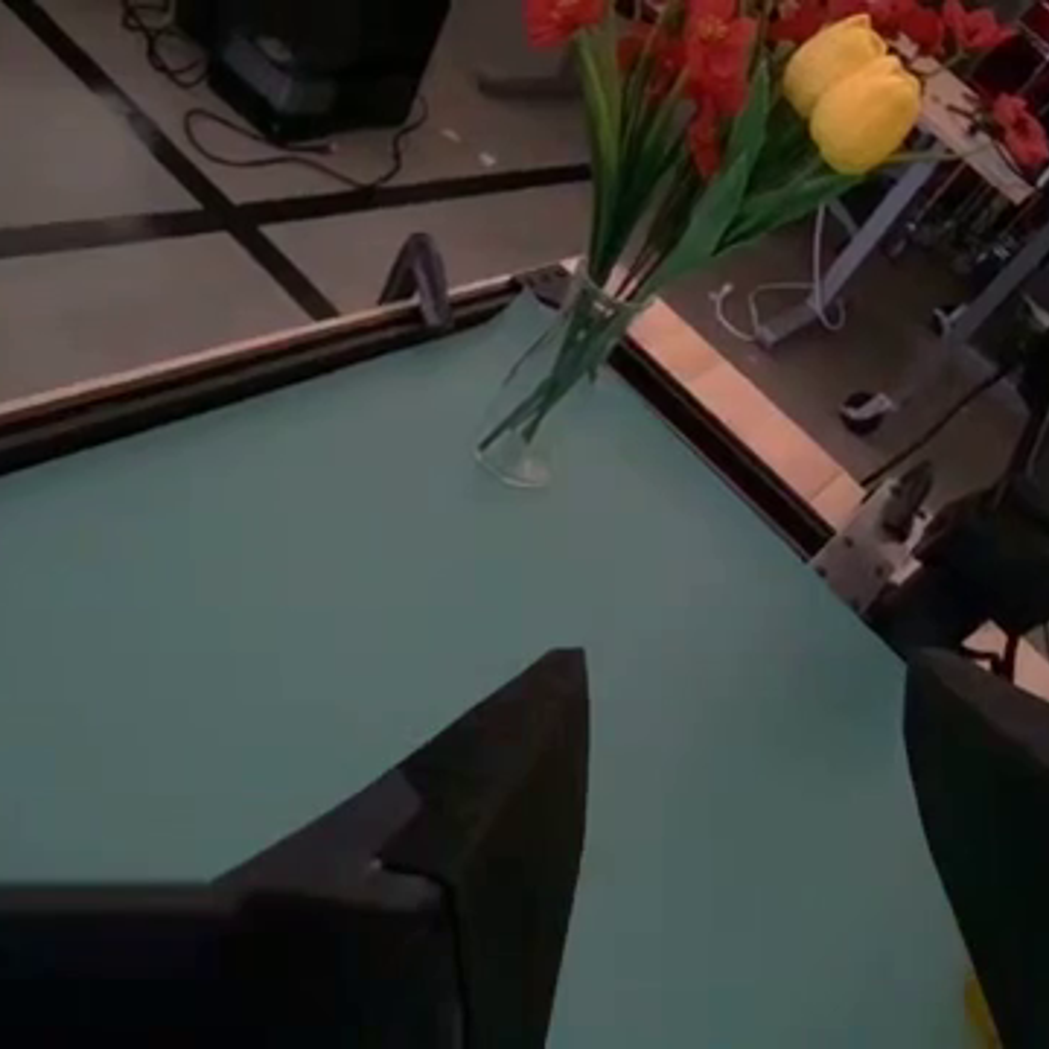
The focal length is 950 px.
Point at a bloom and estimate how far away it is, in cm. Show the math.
Pixel: (866, 115)
Opposite edges: (843, 79), (893, 154)
Size in the image = √((893 - 843)² + (154 - 79)²) = 90 px
Actual size ≈ 3.6 cm
Depth = focal length × actual size / size in the image = 950 × 3.6 / 90 = 38.0 cm
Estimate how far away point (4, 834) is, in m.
0.33
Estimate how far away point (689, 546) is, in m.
0.62
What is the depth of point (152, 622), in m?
0.41
